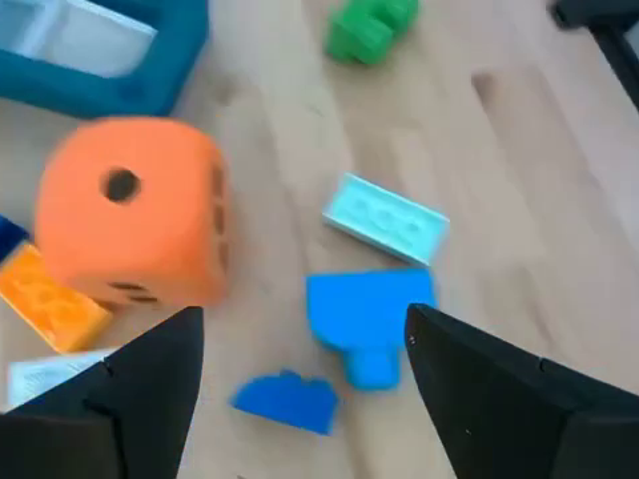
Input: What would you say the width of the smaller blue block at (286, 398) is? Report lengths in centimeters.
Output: 2.4 centimeters wide.
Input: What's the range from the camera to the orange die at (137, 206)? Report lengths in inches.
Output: Approximately 7.5 inches.
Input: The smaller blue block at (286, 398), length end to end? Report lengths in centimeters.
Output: Around 4.5 centimeters, longest side.
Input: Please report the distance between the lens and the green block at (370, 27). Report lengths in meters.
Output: That's 0.278 meters.
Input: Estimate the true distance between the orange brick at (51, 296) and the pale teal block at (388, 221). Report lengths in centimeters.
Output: Best guess: 19.7 centimeters.
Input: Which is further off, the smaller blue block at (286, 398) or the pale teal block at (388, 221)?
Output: That's the pale teal block.
